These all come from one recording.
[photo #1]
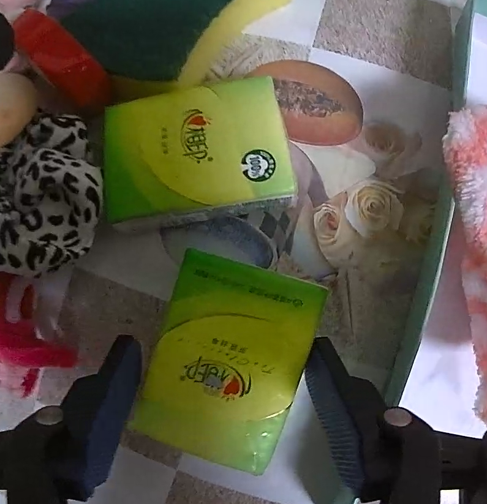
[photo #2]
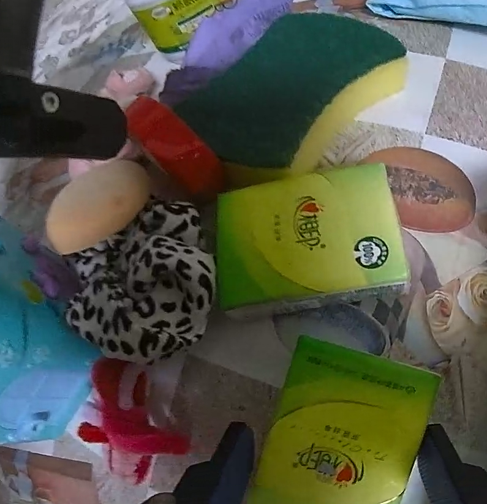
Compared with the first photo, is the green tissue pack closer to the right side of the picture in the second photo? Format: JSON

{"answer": "yes"}

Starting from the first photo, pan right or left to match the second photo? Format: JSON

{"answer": "left"}

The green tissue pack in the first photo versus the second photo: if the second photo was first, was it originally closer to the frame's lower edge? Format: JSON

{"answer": "yes"}

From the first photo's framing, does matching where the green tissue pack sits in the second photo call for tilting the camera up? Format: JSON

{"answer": "yes"}

